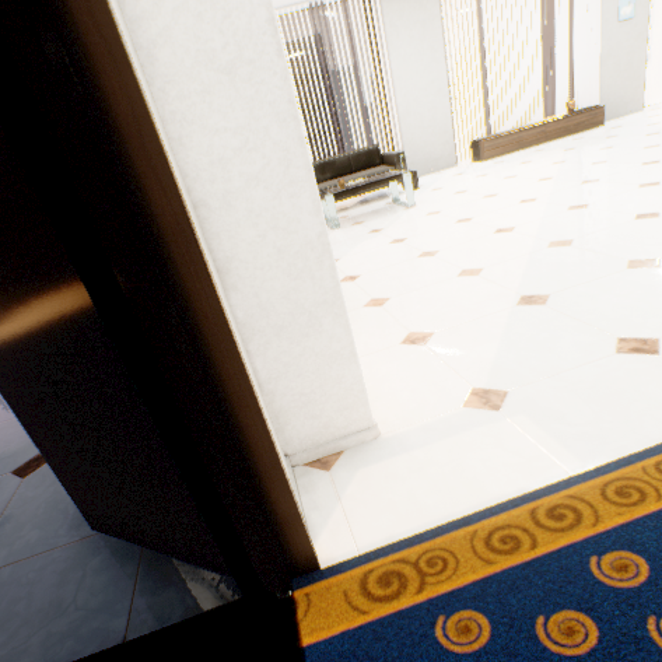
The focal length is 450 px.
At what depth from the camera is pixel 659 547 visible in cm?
116

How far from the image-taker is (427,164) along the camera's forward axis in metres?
8.65

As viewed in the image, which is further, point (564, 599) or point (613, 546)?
point (613, 546)

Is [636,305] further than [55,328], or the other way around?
[636,305]

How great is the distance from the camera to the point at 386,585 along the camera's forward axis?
1.24m

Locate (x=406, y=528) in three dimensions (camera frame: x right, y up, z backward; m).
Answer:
(0.25, -0.65, -1.42)

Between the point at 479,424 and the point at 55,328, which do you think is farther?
the point at 479,424

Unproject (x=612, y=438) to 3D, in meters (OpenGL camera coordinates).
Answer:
(0.99, -0.39, -1.57)

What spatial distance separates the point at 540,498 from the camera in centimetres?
139

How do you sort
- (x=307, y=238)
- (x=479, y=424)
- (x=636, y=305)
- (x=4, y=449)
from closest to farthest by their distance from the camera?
(x=307, y=238) → (x=479, y=424) → (x=636, y=305) → (x=4, y=449)

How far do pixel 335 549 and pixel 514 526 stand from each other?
0.56m

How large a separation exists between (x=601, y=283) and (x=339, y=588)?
2380 millimetres

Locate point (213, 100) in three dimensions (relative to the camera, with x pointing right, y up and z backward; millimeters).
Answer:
(-342, 664, -1346)

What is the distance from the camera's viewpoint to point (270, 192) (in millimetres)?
1467

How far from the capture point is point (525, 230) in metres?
4.04

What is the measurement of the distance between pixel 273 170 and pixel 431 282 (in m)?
2.20

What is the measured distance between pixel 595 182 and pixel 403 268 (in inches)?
105

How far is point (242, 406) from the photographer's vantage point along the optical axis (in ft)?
3.61

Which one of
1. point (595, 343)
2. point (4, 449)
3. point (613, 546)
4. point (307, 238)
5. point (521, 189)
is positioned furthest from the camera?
point (521, 189)

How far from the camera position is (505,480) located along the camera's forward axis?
1506 mm

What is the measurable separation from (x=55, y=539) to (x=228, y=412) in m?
1.29

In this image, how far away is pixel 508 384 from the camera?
6.59ft

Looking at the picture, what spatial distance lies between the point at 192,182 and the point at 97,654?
4.73 feet
